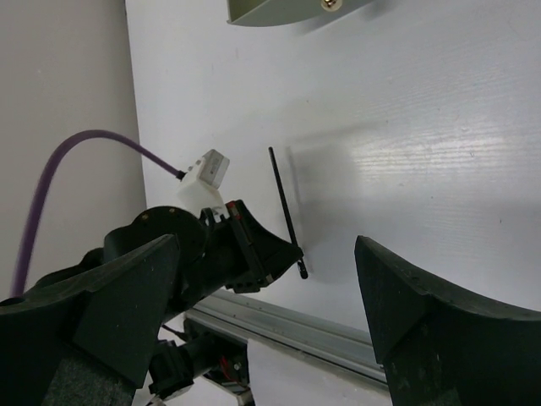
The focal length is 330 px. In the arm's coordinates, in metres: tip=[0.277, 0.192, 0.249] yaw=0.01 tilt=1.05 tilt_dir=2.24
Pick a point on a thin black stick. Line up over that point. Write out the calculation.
Thin black stick: pixel (301, 266)
Where the gripper would land: (453, 202)
Gap right in the picture ~ -0.180 m
Gap up in the picture ~ -0.099 m
Picture right, in the arm's axes = (cos(yaw), sin(yaw)) = (cos(0.01), sin(0.01)) = (1.000, 0.010)
Picture up, in the arm's axes = (-sin(yaw), cos(yaw)) = (-0.010, 1.000)
Move = gap right * picture right + gap up * picture up = -0.180 * (1.000, 0.010) + (-0.099) * (-0.010, 1.000) = (-0.179, -0.101) m
Target = tip + move = (0.277, 0.192) + (-0.179, -0.101) = (0.098, 0.091) m
Distance to move = sqrt((-0.179)**2 + (-0.101)**2) = 0.206 m
Already lined up (within 0.02 m)? 0.206 >= 0.02, so no
